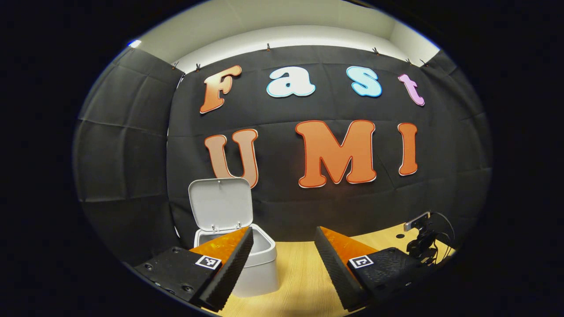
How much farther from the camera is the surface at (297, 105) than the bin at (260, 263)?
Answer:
About 0.295m.
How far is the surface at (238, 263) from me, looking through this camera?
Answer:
About 0.081m.
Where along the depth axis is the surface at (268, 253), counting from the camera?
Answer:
About 0.302m.
